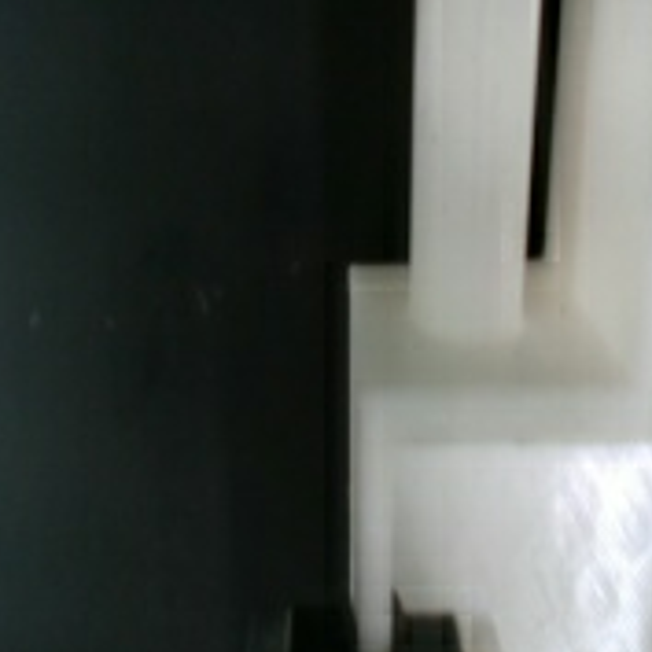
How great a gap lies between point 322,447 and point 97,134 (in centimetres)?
4.6

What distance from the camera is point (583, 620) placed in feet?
0.38

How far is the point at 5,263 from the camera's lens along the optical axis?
0.09 metres

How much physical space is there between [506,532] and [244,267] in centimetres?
5.8

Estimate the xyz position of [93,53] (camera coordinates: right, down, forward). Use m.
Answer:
(-0.035, -0.023, 0.088)

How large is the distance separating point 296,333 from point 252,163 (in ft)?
0.06

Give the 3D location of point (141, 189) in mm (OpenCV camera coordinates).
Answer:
(-29, -12, 91)

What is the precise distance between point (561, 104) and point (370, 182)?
0.124ft

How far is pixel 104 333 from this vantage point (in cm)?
9.6

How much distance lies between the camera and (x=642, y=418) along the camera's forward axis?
10.9 centimetres

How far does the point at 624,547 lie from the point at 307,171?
0.07 meters

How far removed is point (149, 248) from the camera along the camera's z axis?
3.67 inches

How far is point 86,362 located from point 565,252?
0.280 ft

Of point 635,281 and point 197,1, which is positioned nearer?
point 197,1

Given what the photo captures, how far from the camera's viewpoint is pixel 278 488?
0.329ft

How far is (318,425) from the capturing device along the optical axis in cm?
9.9

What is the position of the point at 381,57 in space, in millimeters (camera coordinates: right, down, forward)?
(8, -23, 88)

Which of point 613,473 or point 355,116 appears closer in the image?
point 355,116

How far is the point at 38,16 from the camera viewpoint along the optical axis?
3.44 inches

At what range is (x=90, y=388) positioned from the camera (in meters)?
0.10
